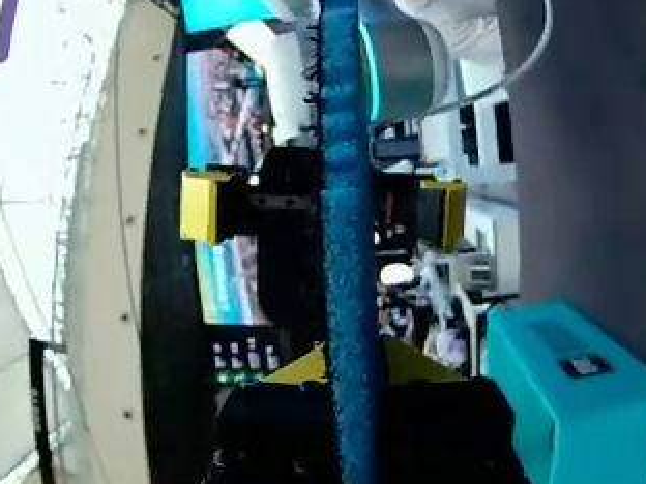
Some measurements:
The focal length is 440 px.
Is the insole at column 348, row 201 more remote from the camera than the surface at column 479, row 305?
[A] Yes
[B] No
[B]
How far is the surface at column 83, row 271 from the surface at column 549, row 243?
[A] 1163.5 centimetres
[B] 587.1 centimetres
[B]
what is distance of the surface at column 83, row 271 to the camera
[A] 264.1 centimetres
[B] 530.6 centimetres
[B]
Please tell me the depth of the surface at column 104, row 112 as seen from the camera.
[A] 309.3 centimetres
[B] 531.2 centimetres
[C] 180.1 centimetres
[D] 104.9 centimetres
[B]
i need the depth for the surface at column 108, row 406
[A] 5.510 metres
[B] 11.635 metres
[A]
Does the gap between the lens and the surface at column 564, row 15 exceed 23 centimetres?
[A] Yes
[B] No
[A]
